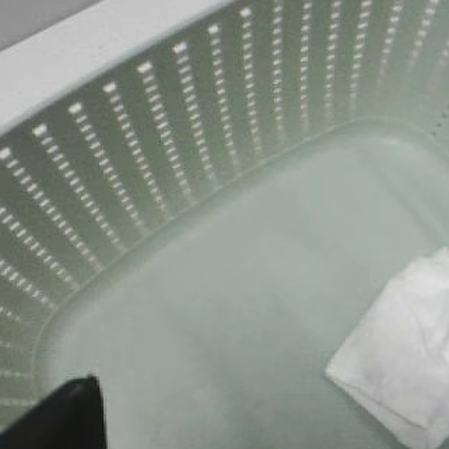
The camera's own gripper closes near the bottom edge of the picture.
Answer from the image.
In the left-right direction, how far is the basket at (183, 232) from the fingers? 5.7cm to the left
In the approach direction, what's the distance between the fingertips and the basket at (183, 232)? about 24.4cm
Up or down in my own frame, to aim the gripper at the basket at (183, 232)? down
